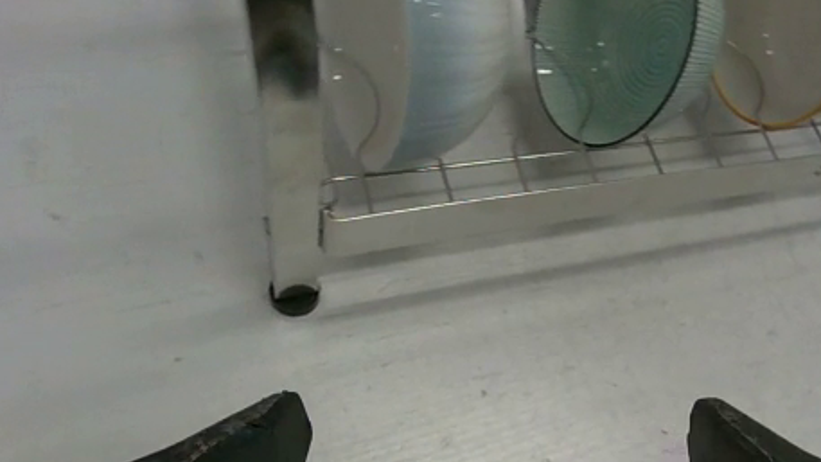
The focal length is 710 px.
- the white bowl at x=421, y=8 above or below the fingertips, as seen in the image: Above.
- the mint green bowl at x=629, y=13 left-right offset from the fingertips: 5.7 cm right.
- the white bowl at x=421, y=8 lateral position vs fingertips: 2.9 cm left.
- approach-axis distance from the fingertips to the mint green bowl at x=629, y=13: 25.2 cm.
